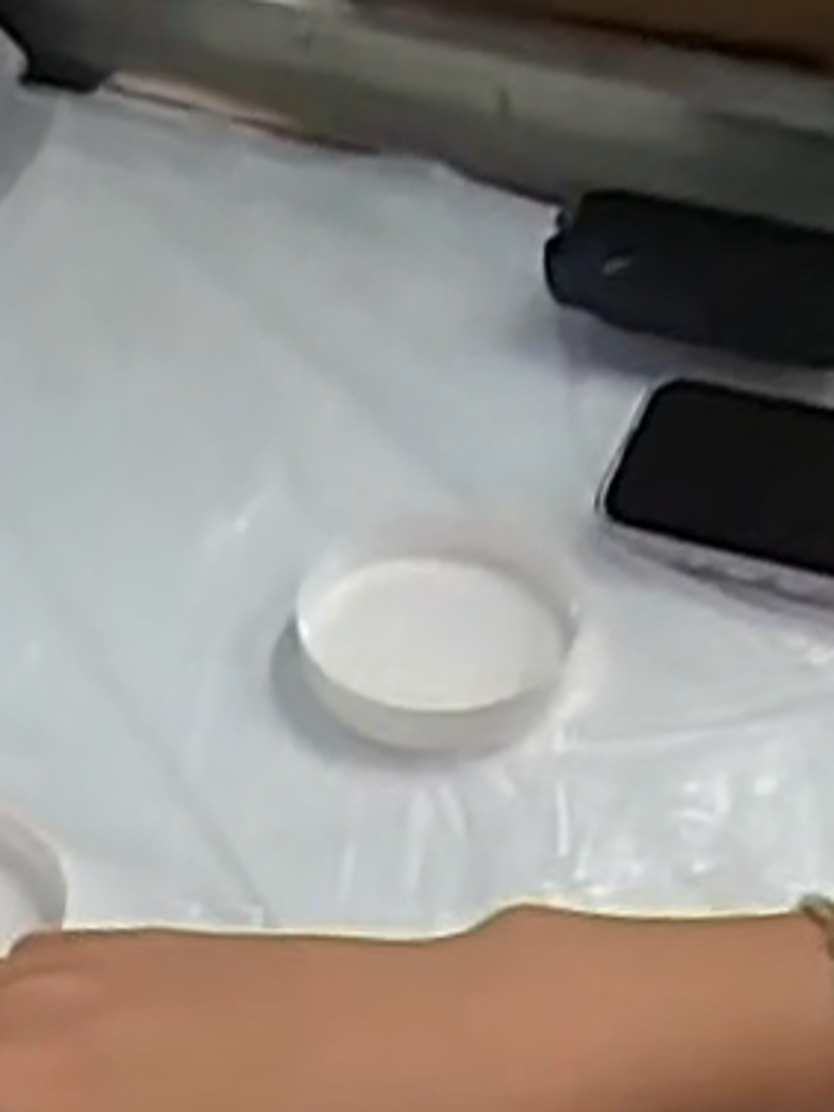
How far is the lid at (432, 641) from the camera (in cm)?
58.2
